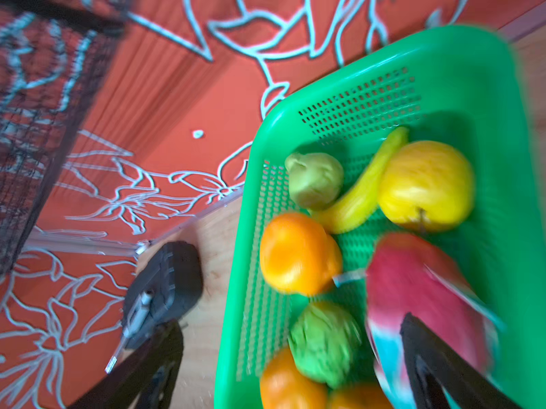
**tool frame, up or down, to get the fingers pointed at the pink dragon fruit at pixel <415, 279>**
Shift down.

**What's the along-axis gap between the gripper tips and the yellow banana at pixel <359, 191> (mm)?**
The yellow banana at pixel <359, 191>: 176 mm.

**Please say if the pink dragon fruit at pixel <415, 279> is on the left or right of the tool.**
Right, I think.

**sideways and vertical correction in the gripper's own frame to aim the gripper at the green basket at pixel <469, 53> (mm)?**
Move 131 mm to the right and 100 mm up.

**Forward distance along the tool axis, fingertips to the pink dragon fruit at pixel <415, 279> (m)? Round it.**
Approx. 0.06 m.

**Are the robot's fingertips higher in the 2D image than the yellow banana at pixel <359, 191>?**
No.

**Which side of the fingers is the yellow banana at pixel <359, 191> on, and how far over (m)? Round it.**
0.08 m to the right, more or less.

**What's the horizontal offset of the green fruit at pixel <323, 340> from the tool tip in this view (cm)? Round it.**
That's 3 cm to the right.

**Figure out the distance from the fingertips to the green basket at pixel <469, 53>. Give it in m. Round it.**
0.21 m away.

